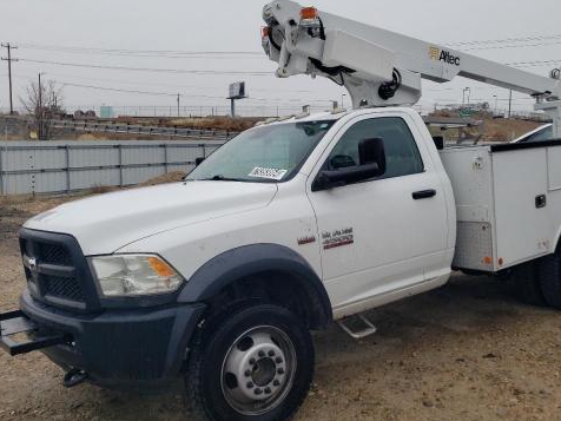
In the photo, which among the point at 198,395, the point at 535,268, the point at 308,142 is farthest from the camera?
the point at 535,268

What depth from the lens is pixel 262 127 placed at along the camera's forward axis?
4.91 m

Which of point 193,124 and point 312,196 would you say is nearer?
point 312,196

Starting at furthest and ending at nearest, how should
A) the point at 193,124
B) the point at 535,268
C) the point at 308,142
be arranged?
1. the point at 193,124
2. the point at 535,268
3. the point at 308,142

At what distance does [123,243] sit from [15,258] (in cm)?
733

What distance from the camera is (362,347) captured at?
491 cm

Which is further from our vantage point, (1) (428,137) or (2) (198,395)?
(1) (428,137)

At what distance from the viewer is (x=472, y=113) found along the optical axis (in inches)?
358

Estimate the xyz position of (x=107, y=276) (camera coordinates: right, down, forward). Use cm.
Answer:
(-94, 36, 316)

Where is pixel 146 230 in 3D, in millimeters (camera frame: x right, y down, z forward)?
(-760, 113, 3272)

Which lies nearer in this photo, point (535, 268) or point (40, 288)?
point (40, 288)

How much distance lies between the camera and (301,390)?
3648 mm

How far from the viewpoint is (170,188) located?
14.0 feet

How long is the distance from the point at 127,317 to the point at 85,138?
4458cm

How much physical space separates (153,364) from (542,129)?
21.7ft

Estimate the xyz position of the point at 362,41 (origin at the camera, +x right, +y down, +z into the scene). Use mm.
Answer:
(734, -1509, 5010)

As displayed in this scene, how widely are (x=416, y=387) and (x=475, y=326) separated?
1.49m

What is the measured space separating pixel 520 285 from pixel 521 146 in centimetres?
157

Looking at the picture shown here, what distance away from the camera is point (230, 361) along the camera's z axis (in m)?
3.39

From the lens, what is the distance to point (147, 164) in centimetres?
2316

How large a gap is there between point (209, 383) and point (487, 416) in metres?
1.77

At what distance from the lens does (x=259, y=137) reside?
472 cm

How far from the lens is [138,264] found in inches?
124
